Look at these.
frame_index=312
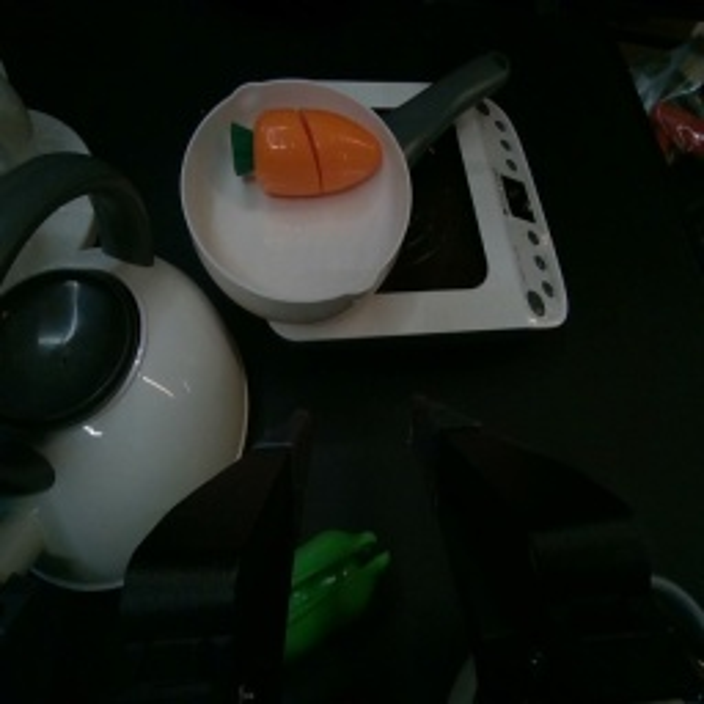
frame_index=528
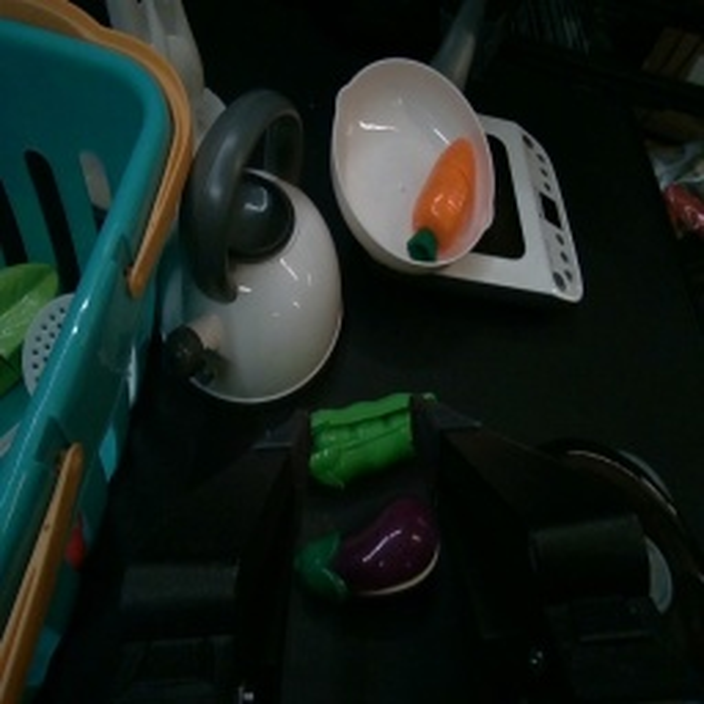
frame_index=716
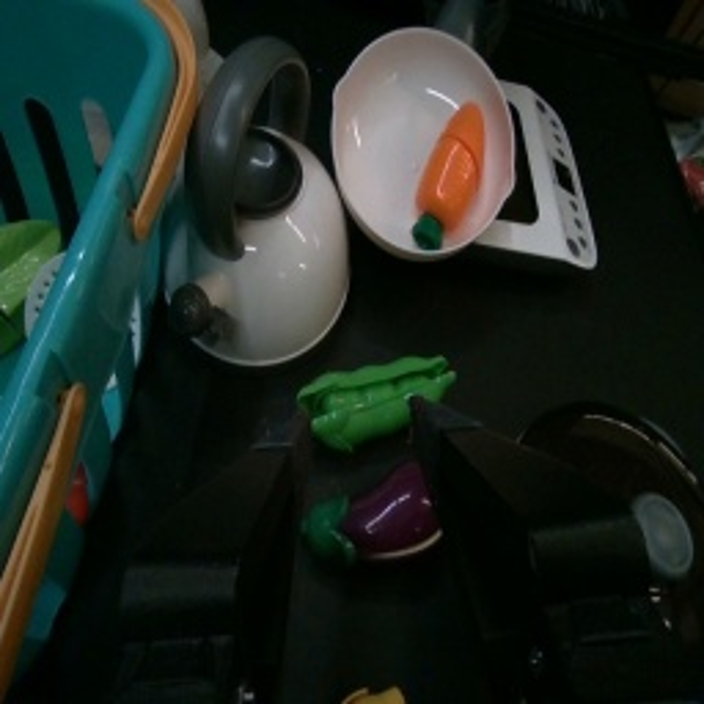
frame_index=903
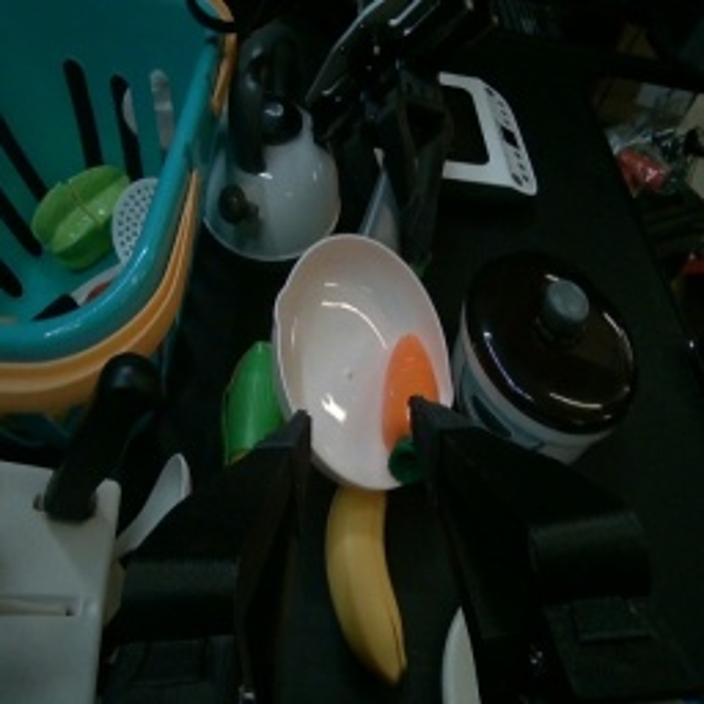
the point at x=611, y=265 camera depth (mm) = 423
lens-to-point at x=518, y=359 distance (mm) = 258
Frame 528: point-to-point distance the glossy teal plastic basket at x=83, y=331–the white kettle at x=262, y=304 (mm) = 118
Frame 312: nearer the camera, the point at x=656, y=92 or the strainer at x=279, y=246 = strainer at x=279, y=246
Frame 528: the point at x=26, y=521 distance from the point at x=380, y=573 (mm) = 155
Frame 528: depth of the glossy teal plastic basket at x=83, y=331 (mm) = 135
